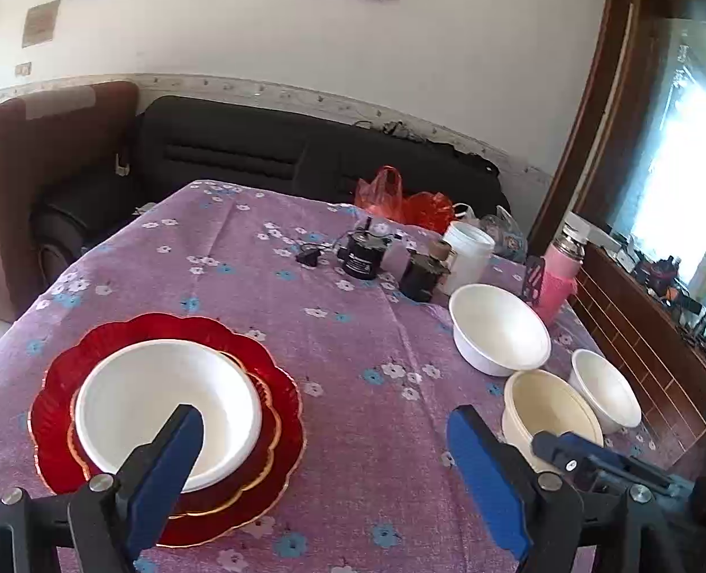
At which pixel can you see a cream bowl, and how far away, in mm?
(546, 410), 373 mm

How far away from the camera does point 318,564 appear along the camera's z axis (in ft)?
0.60

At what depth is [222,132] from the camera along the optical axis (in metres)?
1.39

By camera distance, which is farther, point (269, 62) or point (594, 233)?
point (269, 62)

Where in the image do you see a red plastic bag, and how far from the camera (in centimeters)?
(429, 211), 132.4 centimeters

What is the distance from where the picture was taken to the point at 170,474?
0.08 metres

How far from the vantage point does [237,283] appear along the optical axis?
1.403 ft

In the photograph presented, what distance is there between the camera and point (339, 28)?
1.38 m

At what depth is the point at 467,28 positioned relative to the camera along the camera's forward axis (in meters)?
1.37

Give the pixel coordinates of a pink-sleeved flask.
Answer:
(559, 275)

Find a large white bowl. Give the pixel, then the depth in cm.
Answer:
(498, 335), 46.9 cm

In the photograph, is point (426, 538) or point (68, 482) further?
point (426, 538)

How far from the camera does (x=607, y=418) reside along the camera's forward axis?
13.30 inches

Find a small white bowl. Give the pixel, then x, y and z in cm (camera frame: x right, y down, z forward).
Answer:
[603, 393], at (40.1, 15.8, 43.4)

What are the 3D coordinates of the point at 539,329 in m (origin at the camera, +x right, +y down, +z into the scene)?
(0.259, 0.055, 0.435)

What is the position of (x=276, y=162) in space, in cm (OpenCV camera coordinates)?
(-32.9, -55.0, 146.0)

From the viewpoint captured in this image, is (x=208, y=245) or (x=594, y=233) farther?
(x=594, y=233)

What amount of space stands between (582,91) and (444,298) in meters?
1.95

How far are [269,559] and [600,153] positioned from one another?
179.4 cm

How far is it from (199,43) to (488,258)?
1.74 m

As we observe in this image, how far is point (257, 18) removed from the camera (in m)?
1.31

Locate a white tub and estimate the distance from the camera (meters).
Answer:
[467,255], 0.532 meters

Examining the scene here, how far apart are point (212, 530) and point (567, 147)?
199.0cm
